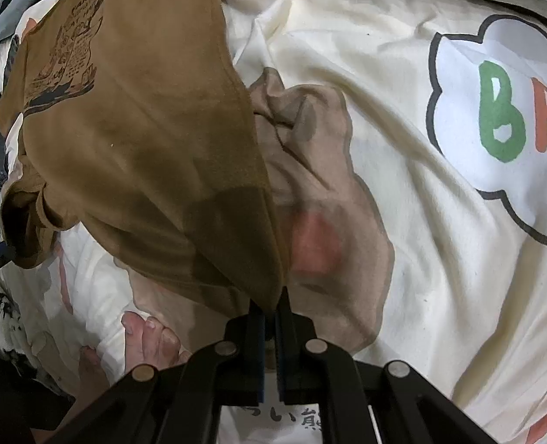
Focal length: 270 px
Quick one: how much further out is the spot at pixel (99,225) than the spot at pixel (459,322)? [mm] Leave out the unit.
52
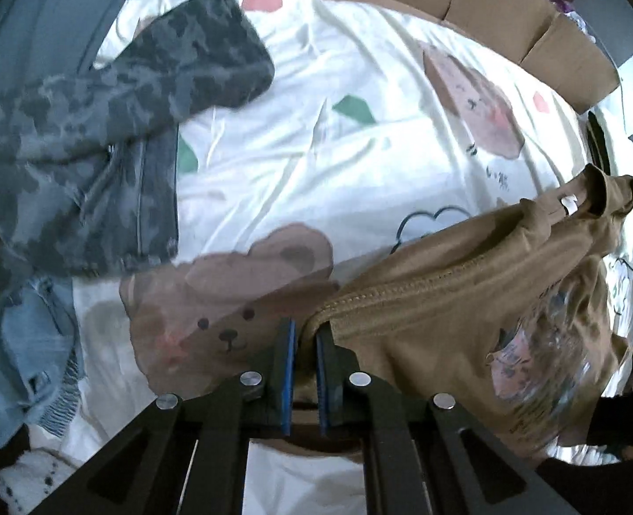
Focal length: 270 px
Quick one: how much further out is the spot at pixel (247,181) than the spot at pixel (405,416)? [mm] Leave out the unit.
179
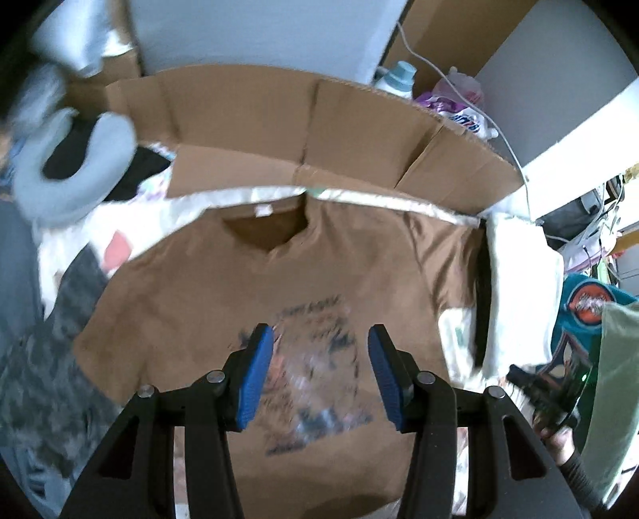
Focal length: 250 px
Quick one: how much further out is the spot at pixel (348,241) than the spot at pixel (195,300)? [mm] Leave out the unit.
126
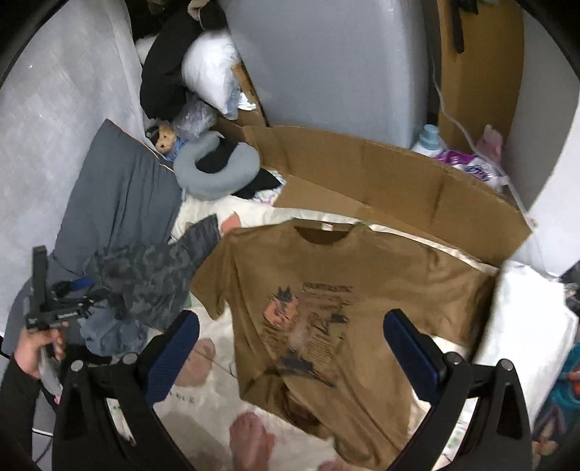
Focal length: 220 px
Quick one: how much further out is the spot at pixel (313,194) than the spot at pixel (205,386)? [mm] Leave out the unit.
187
